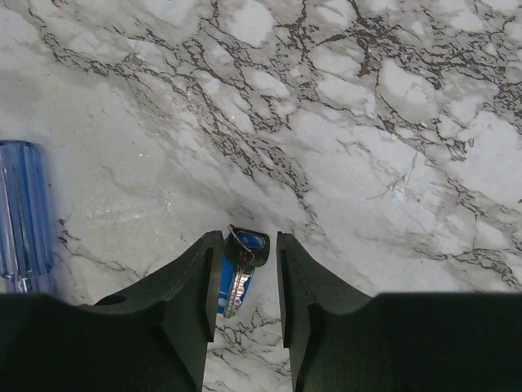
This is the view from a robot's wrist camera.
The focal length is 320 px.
(1) Which direction and how far sideways to align the fingertips with the keys at column 237, row 278 (inches)?
Solution: left: 0.3
(2) Tell me the along-axis distance from the gripper's tips to the blue translucent handle at column 24, row 212. (Unit: inches)
Solution: 0.6
(3) How much lateral travel brings the tool tip in line with the blue translucent handle at column 24, row 212 (inches)?
Solution: left: 4.4
